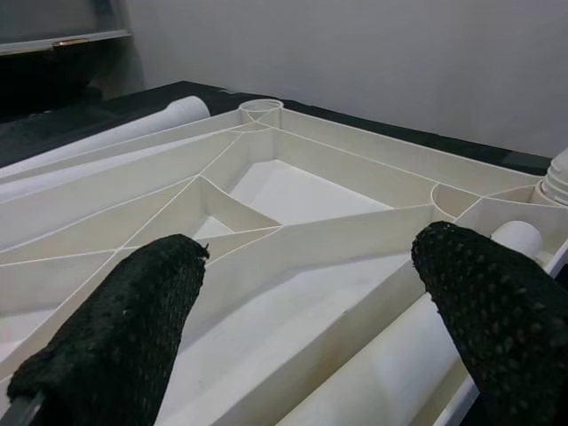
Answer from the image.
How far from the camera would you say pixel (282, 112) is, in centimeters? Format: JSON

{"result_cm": 42}

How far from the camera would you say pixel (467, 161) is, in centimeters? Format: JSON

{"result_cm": 30}

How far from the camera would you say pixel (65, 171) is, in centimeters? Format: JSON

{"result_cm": 31}

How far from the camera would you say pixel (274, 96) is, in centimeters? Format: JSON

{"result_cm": 62}

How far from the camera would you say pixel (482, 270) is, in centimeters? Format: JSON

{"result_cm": 8}

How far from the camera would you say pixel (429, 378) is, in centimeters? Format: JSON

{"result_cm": 14}

